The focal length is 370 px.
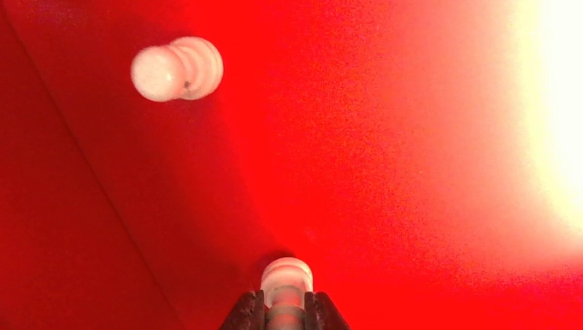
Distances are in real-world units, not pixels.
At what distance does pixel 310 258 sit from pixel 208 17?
7.5cm

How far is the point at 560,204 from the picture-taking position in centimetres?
10.3

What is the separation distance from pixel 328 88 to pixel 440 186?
0.137 ft

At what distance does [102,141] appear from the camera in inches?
4.30

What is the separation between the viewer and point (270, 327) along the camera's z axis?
0.277 feet

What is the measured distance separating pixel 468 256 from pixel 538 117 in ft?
0.142

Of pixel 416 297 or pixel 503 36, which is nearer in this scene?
pixel 503 36

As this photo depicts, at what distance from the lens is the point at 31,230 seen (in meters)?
0.083

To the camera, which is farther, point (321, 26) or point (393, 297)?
point (393, 297)

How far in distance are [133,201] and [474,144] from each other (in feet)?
0.330

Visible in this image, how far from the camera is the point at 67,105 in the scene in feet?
0.351

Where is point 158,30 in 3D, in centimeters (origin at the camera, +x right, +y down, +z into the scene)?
(-3.6, -3.6, 10.0)

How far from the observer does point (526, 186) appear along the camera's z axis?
0.102 m

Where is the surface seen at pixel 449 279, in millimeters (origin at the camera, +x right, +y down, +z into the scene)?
(48, 35, 114)

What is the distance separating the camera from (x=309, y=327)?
7.6cm

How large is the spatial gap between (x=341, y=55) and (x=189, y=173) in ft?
0.179

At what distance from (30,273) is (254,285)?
0.063 m

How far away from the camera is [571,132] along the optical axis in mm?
97

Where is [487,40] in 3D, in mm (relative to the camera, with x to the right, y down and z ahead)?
(48, -30, 93)

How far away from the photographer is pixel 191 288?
4.79 inches

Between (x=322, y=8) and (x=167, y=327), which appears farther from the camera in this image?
(x=167, y=327)
